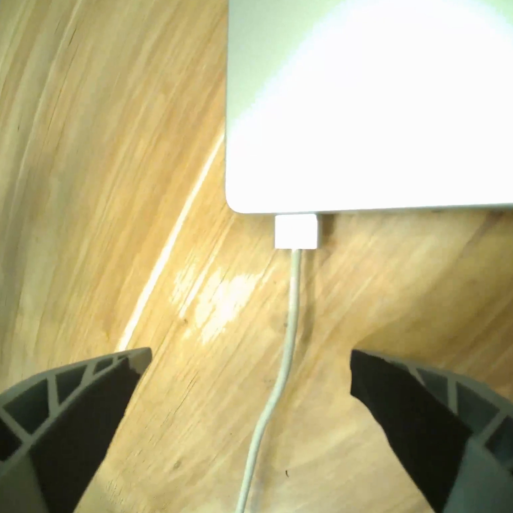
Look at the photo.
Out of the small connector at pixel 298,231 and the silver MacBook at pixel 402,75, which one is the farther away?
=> the small connector
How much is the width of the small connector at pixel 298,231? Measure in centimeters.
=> 1.6 cm
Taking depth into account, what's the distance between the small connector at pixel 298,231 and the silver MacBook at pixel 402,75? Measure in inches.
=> 2.3 in
